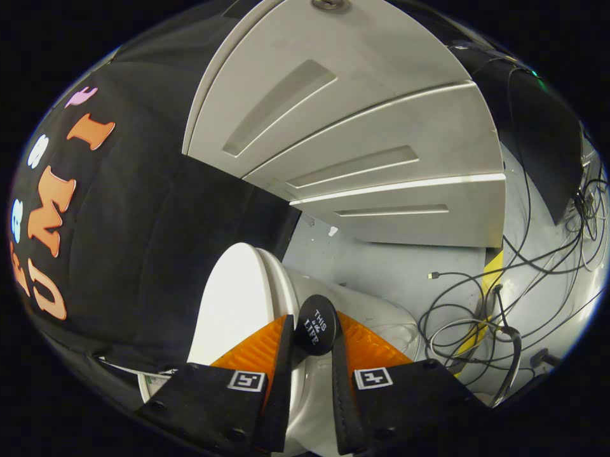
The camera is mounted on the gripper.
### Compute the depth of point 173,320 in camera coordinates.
approx. 93.4 cm

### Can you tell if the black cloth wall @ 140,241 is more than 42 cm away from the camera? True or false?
true

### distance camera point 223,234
approx. 117.1 cm

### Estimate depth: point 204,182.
approx. 102.0 cm

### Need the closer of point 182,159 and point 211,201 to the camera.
point 182,159

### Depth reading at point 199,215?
approx. 103.2 cm

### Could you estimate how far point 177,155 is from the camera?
approx. 86.7 cm

